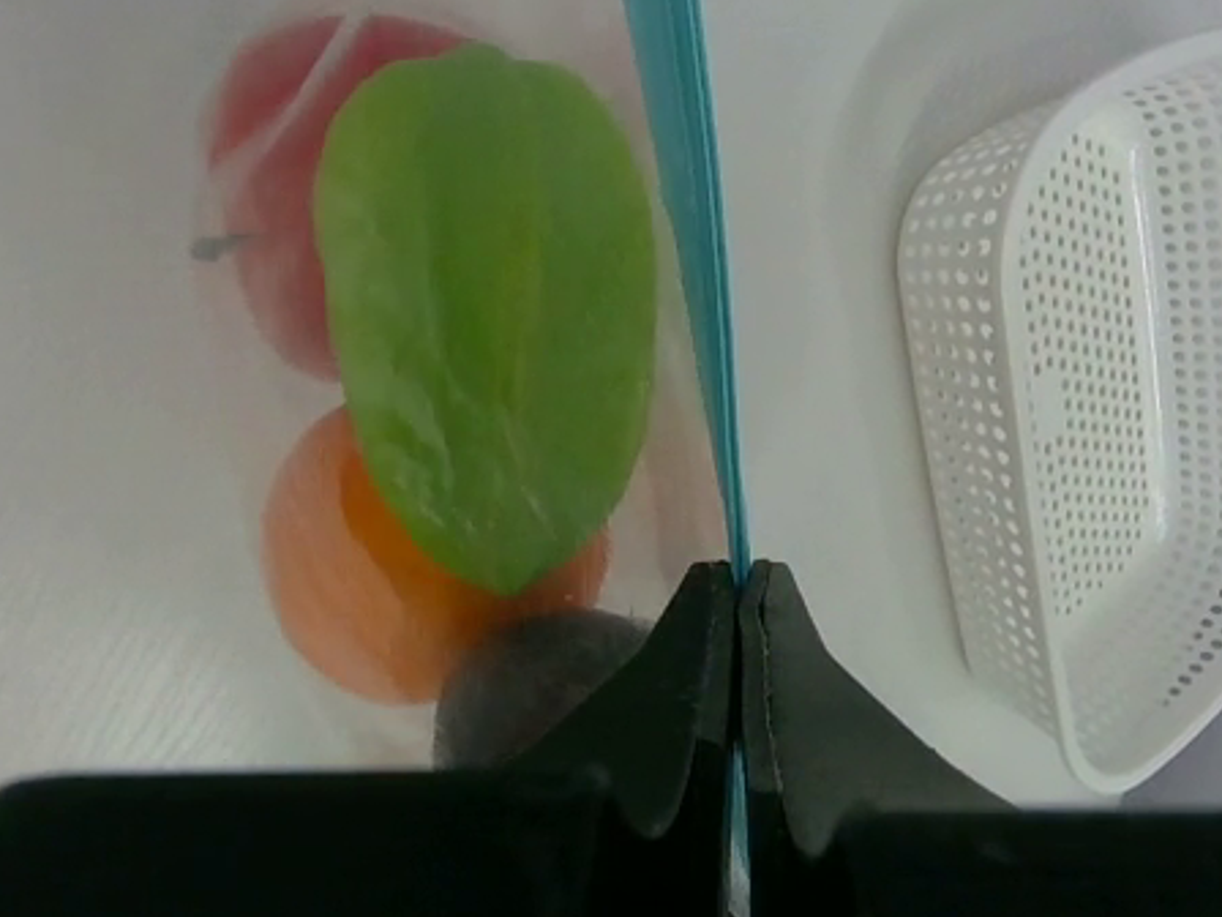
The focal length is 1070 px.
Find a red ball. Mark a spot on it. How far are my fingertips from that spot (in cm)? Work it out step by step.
Where the fingertips would meet: pixel (738, 592), depth ≈ 14.9 cm
Red ball: pixel (271, 124), depth ≈ 32.1 cm
Forward = object depth − fingertip depth = 32.1 − 14.9 = 17.2 cm
Right of the fingertips ≈ -14.0 cm
Down from the fingertips ≈ -11.9 cm
Distance = √(forward² + right² + down²) = √(17.2² + (-14.0)² + (-11.9)²) = 25.2 cm
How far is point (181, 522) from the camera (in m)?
0.328
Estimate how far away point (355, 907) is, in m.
0.032
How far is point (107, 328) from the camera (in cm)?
30.5
